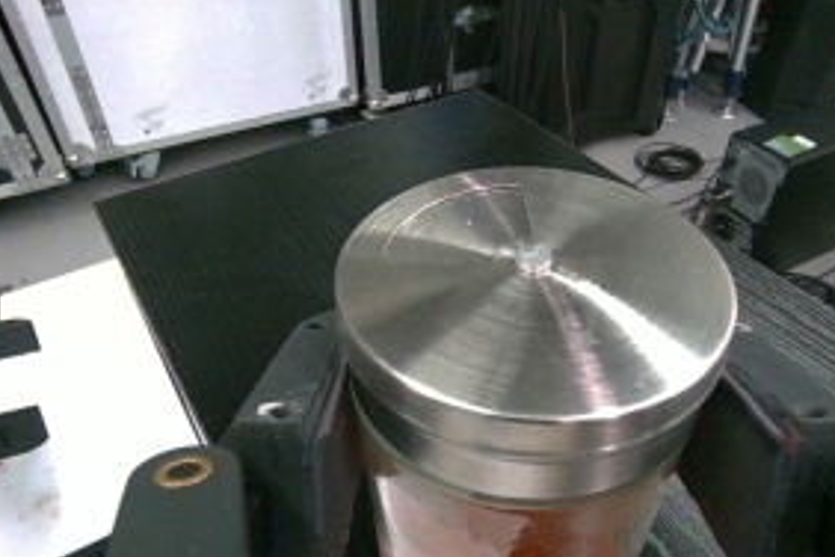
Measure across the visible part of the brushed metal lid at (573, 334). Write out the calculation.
True size ≈ 3.8 cm
Edge pixels: (341, 334), (729, 334)
Apparent size = 729 - 341 = 388 px
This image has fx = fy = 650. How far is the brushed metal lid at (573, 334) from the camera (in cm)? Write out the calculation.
Depth = focal length * true size / apparent size = 650 * 3.8 / 388 = 6.4 cm
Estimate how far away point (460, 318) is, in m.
0.063
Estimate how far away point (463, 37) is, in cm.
200.9
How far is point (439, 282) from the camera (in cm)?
6.7
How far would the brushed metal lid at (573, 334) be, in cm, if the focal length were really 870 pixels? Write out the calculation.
Depth = focal length * true size / apparent size = 870 * 3.8 / 388 = 8.5 cm
